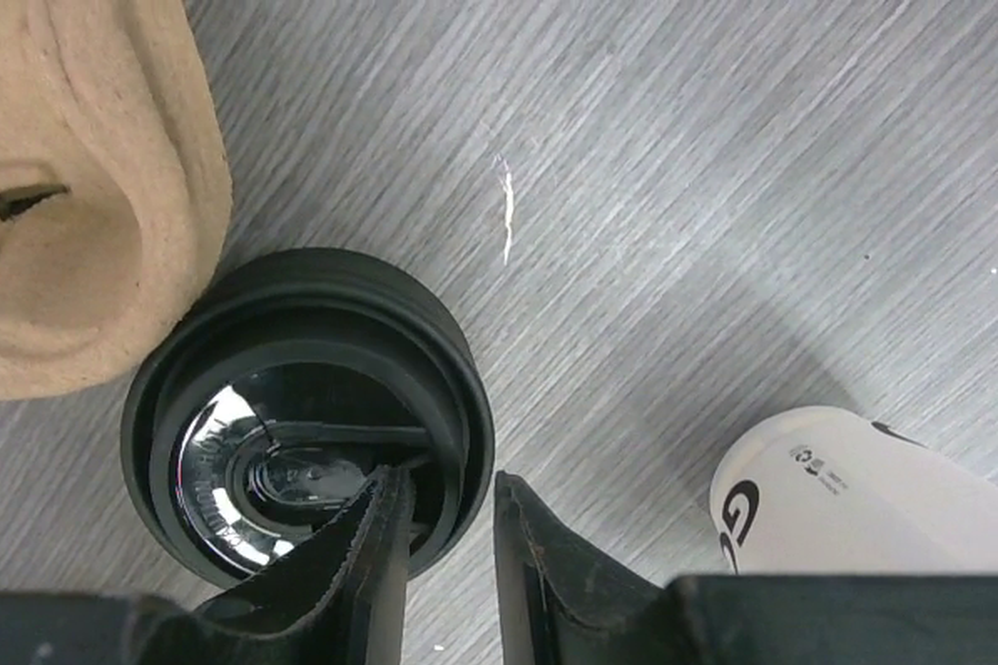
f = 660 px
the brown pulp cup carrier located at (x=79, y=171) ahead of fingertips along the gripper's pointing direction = 2.0 inches
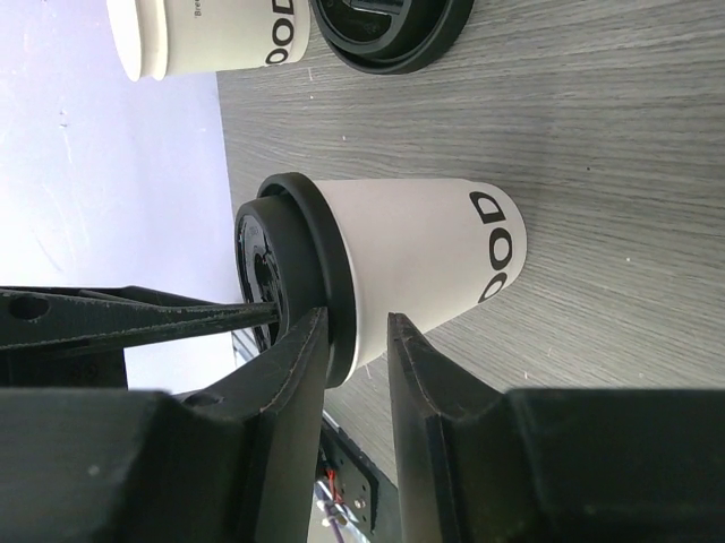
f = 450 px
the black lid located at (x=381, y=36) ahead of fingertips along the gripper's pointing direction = 5.7 inches
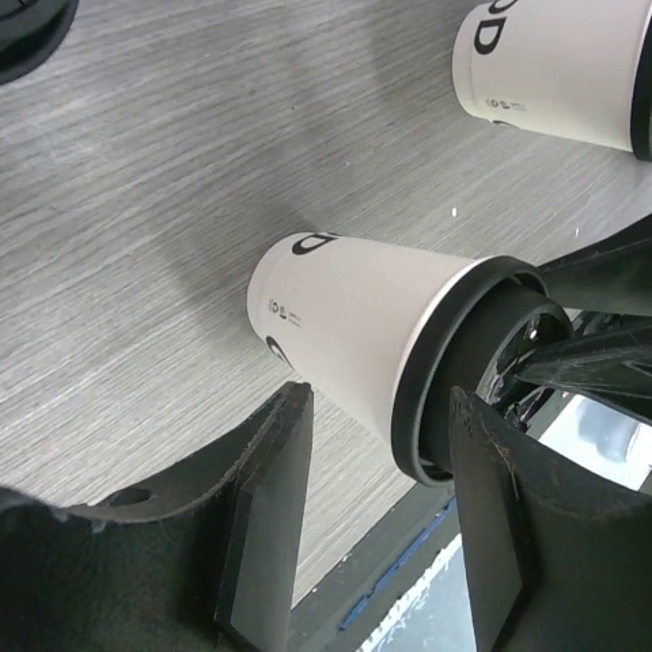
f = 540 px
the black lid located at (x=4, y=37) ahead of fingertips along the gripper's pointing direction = 2.0 inches
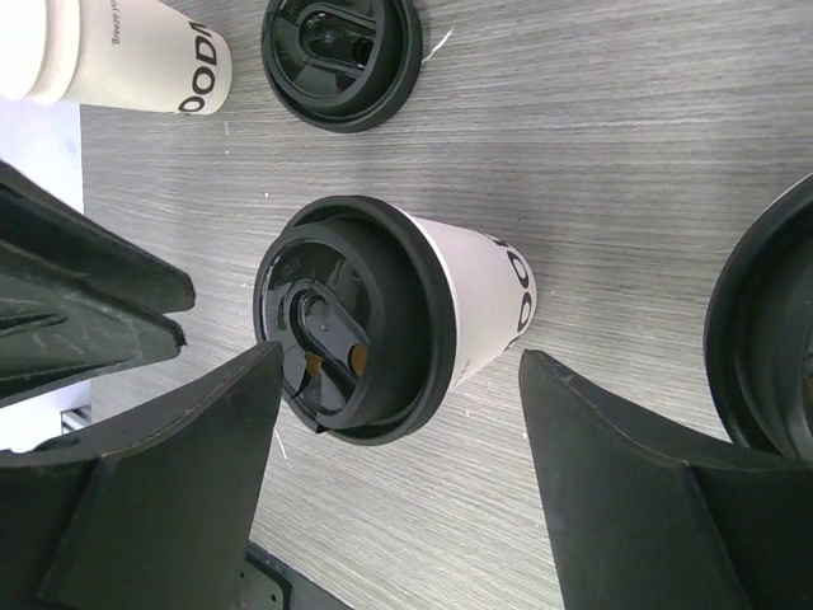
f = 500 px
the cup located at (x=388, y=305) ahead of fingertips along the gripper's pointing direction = 0.5 inches
